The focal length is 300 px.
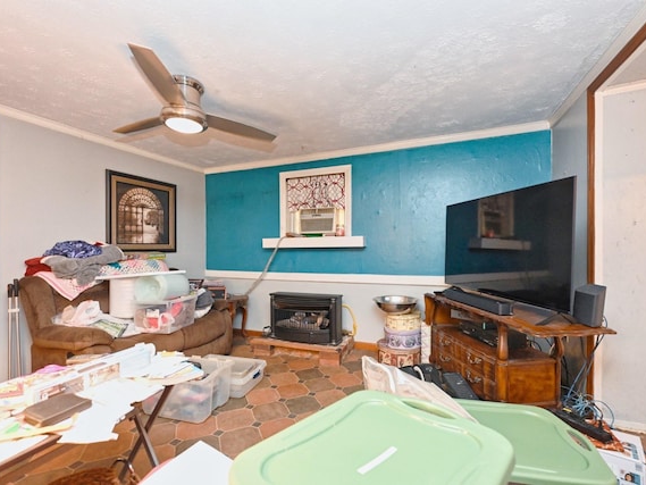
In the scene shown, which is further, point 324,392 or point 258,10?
point 324,392

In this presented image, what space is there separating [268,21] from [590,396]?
116 inches

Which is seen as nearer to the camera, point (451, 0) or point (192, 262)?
point (451, 0)

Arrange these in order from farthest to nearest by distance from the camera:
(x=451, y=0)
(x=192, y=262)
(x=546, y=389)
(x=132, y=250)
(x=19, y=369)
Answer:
(x=192, y=262)
(x=132, y=250)
(x=19, y=369)
(x=546, y=389)
(x=451, y=0)

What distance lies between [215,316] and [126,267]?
957 millimetres

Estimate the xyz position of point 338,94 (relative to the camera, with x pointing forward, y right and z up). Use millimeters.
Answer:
(2212, 113, 1086)

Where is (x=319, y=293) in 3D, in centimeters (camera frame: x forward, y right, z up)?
(364, -5, -62)

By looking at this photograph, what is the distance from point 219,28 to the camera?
151 centimetres

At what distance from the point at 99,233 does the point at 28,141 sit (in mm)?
960

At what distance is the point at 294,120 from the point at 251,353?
2.48 metres

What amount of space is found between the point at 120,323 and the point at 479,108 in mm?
3481

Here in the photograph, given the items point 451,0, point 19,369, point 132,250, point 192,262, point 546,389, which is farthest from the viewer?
point 192,262

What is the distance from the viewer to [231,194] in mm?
4156

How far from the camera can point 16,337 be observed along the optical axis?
93.4 inches

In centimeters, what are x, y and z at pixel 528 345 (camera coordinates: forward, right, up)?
(208, 140, -70)

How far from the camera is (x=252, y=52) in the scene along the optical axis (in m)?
1.70

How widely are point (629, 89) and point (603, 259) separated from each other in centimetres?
107

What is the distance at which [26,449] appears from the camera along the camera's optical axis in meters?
0.82

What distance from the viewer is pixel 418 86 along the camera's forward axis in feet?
6.94

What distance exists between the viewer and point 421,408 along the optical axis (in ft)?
2.77

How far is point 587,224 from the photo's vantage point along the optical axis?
2066mm

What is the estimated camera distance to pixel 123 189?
3.24 metres

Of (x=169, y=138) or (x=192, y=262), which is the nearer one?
(x=169, y=138)
